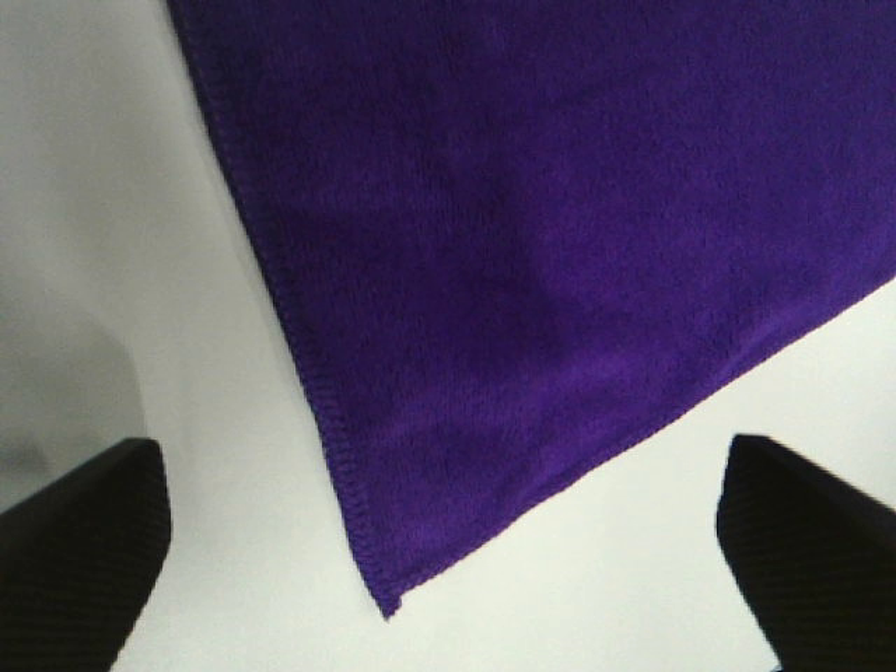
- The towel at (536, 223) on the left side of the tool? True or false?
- False.
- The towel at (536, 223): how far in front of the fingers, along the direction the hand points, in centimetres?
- 6.6 centimetres.
